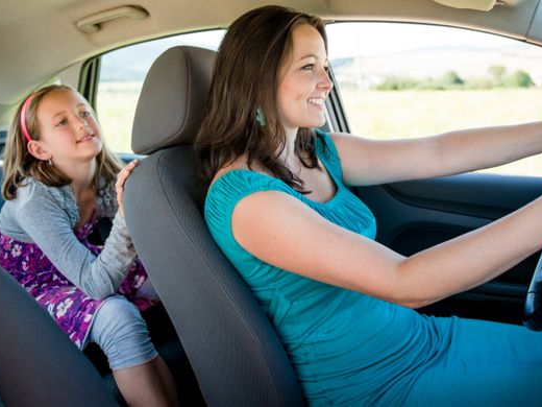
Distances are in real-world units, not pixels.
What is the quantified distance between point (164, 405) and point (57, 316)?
46 centimetres

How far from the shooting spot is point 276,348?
1280 millimetres

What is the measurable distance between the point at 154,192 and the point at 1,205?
1558 mm

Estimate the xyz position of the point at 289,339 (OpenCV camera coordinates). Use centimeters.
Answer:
(4, 32, 134)

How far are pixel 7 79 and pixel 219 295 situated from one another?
236cm

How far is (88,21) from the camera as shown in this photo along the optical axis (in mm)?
2698

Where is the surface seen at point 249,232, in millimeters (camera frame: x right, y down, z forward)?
(-44, 60, 1196)

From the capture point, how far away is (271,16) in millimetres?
1441

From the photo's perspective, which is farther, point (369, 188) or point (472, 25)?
point (369, 188)

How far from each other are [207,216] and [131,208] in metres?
0.21

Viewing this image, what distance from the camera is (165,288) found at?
4.41 feet

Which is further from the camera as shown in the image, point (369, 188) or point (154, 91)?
point (369, 188)

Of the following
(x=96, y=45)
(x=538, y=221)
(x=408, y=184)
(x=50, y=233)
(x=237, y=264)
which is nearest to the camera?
(x=538, y=221)

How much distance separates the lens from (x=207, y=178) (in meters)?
1.43

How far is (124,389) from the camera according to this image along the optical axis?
159cm

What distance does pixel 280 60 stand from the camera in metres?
1.43

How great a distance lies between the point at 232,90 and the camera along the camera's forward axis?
141 centimetres

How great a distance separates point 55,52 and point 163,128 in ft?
5.97

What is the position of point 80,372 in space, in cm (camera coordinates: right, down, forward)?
(-32, 29, 98)

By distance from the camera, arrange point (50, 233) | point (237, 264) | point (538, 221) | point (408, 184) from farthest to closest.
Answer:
point (408, 184) → point (50, 233) → point (237, 264) → point (538, 221)

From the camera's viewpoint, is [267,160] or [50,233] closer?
[267,160]

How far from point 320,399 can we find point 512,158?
88 cm

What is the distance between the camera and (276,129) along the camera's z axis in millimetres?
1454
